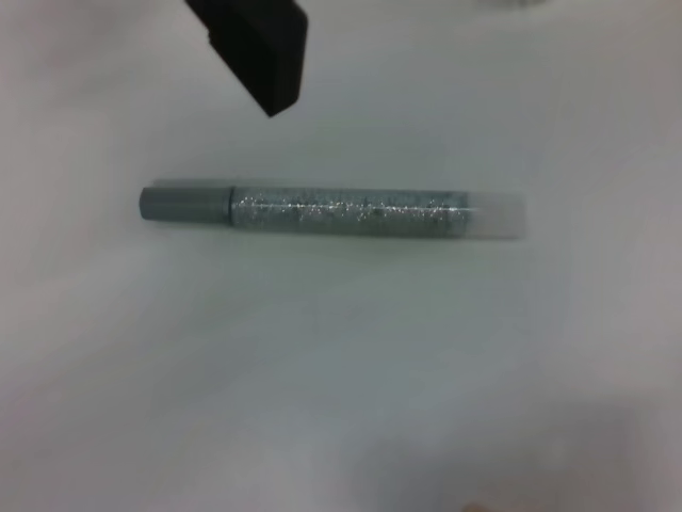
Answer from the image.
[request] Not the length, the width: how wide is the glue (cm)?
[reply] 1.6 centimeters.
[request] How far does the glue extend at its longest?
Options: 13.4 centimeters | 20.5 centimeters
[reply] 13.4 centimeters
